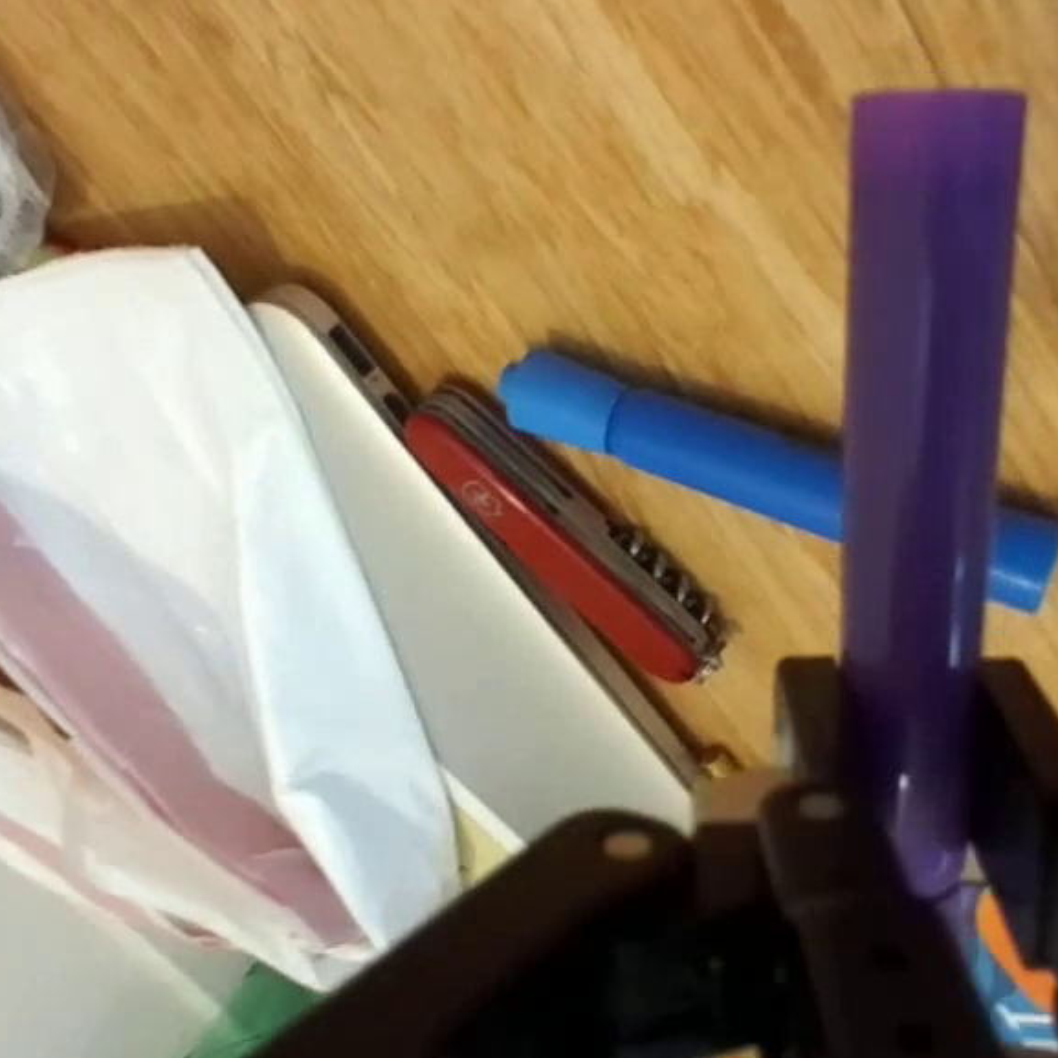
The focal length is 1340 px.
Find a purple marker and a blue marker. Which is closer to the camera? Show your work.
Purple marker: at (934, 140), depth ≈ 12.9 cm
Blue marker: at (681, 442), depth ≈ 27.0 cm
Comparison: 12.9 < 27.0
Closer: purple marker
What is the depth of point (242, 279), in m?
0.322
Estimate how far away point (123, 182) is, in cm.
31.9
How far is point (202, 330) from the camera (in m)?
0.311
